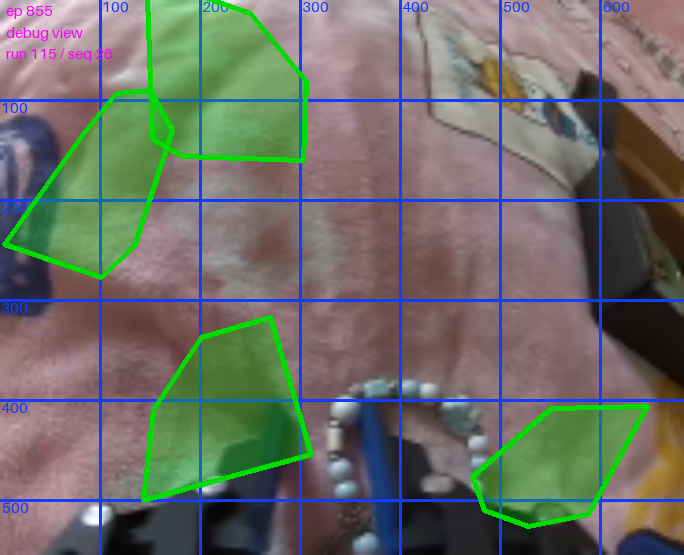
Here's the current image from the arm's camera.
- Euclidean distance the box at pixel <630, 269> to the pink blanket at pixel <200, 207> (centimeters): 17.8
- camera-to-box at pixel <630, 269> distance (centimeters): 13.0
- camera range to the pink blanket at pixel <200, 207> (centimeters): 13.0
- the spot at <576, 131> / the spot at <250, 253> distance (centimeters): 24.7
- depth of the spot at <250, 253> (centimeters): 12.7
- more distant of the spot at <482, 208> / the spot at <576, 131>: spot at <576, 131>
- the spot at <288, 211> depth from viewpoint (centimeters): 13.5
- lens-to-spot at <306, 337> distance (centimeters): 12.0
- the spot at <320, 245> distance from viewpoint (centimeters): 13.2
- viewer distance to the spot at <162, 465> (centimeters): 9.1
